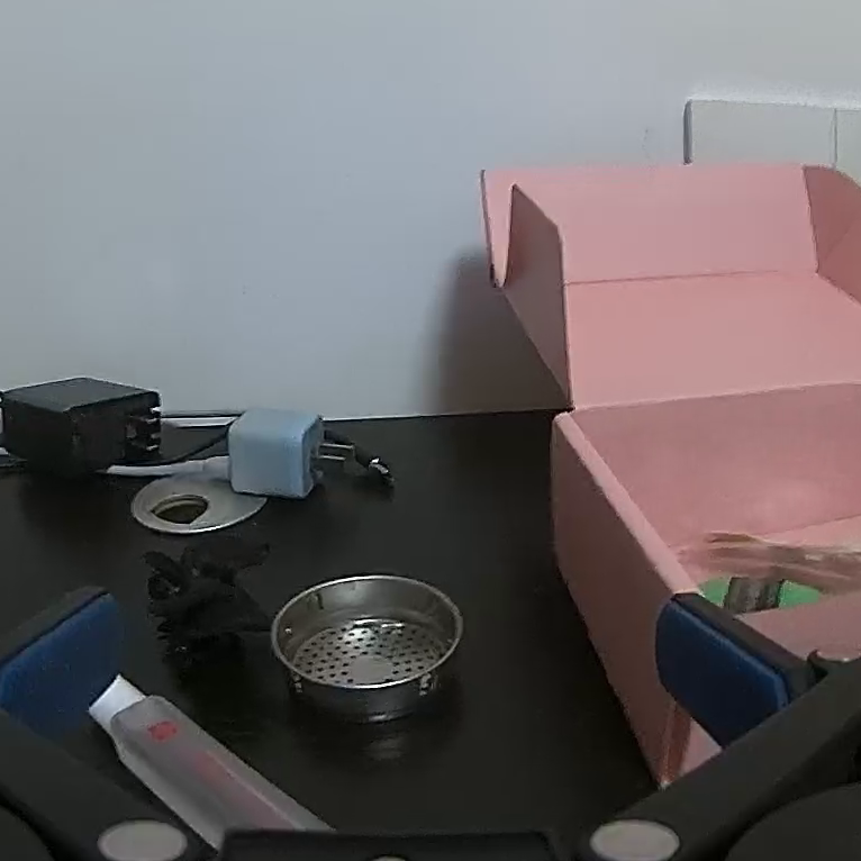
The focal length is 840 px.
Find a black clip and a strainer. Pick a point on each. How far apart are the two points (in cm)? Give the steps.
Black clip: at (202, 596), depth ~ 23.7 cm
Strainer: at (365, 643), depth ~ 25.3 cm
Difference in the image plane ~ 5.1 cm
Depth difference = 25.3 - 23.7 = 1.6 cm
Straight-line distance = sqrt(difference in the image plane**2 + depth difference**2) = sqrt(5.1**2 + 1.6**2) = 5.3 cm
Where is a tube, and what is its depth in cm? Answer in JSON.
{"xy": [186, 753], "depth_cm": 19.1}
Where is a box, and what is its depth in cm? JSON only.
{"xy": [853, 523], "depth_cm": 29.4}
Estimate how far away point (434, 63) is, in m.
0.397
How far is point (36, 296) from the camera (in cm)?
44.1
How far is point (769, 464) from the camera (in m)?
0.287
